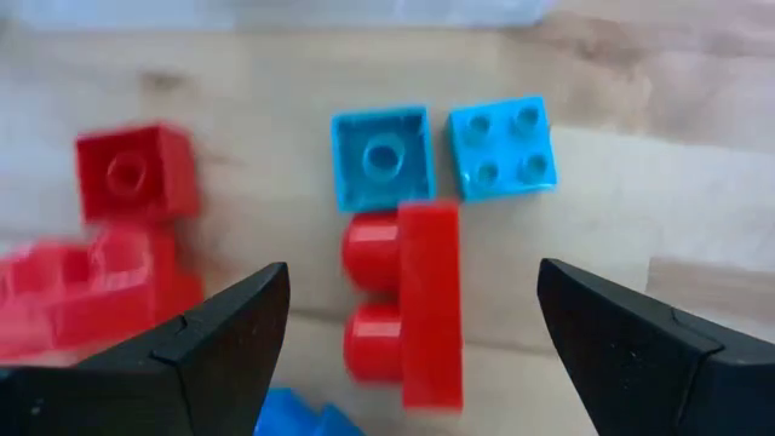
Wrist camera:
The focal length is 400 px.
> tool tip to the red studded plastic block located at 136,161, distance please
about 4.2 in
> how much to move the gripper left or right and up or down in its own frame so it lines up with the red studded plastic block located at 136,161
3.8 in left, 1.0 in up
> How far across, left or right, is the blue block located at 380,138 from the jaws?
0.5 in left
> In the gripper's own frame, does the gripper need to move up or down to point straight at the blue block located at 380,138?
up
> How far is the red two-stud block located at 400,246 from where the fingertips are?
about 0.6 in
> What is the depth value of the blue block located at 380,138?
about 5.2 in
